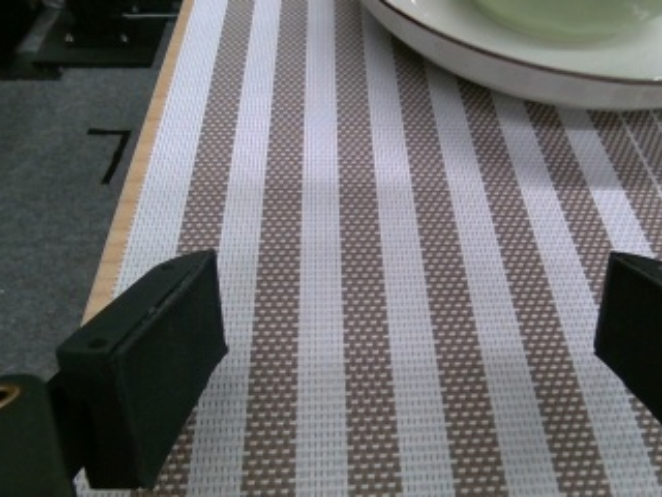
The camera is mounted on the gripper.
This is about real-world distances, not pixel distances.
how far the point at (652,278) from the point at (609,152)
roughly 89mm
Need to know the nearer one: the point at (609,152) or the point at (474,336).
the point at (474,336)
Measure the straight-line distance from the point at (323,299) to the point at (25,346).
roughly 873mm
Which one is deeper in the image, the point at (25,346) or the point at (652,278)?
the point at (25,346)
